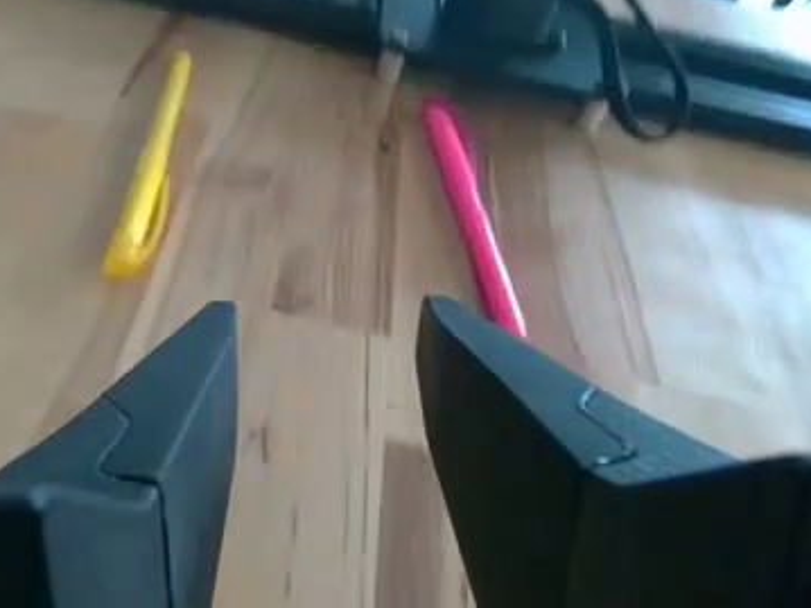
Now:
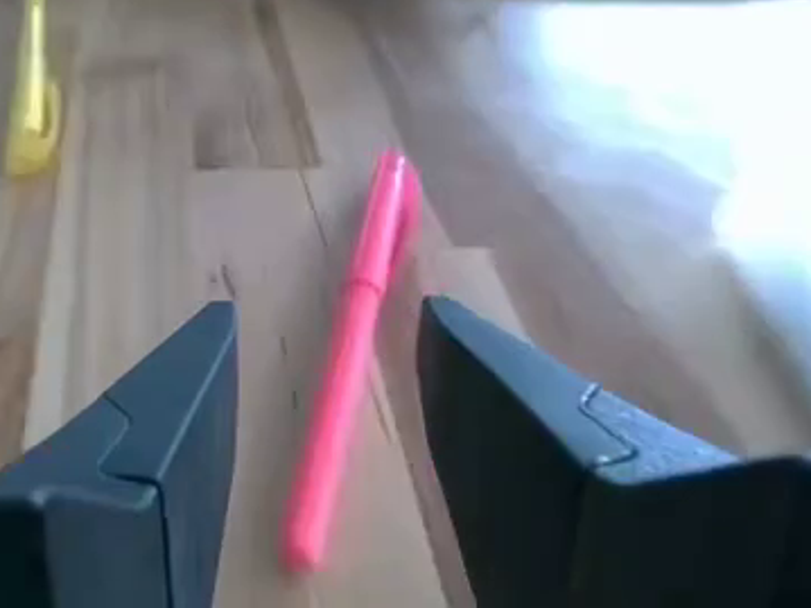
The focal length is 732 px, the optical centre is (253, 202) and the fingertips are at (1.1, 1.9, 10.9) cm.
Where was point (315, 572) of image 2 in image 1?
out of view
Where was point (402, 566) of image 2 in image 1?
out of view
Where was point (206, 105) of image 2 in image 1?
[300, 238]
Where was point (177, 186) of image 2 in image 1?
[250, 324]
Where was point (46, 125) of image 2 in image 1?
[150, 227]
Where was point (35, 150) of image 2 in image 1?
[133, 251]
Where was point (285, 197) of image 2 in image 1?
[345, 364]
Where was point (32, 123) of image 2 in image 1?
[139, 222]
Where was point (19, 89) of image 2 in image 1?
[136, 182]
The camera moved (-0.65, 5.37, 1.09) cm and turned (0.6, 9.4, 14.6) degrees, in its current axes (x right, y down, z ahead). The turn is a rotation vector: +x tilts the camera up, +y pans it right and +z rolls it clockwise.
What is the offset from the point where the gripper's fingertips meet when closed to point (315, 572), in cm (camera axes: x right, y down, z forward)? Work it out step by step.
Match in image 1: out of view, so can't triangulate
Depth by eye ≈ 14.8 cm
Right of the camera = (x - centre x) * depth / focal length = (315 - 253) * 14.8 / 732 = 1.3 cm
Down from the camera = (y - centre y) * depth / focal length = (572 - 202) * 14.8 / 732 = 7.5 cm
From the fingertips = (right, down, depth) - fingertips = (1.3, 7.5, 14.8) - (1.1, 1.9, 10.9) = (0.2, 5.6, 3.9) cm
Between the fingers? no
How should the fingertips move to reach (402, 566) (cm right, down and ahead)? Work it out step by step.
Match in image 1: out of view, so can't triangulate
Depth by eye ≈ 15.1 cm
Right of the camera = (x - centre x) * depth / focal length = (402 - 253) * 15.1 / 732 = 3.1 cm
Down from the camera = (y - centre y) * depth / focal length = (566 - 202) * 15.1 / 732 = 7.5 cm
From the fingertips = (right, down, depth) - fingertips = (3.1, 7.5, 15.1) - (1.1, 1.9, 10.9) = (2.0, 5.6, 4.2) cm
Between the fingers? no
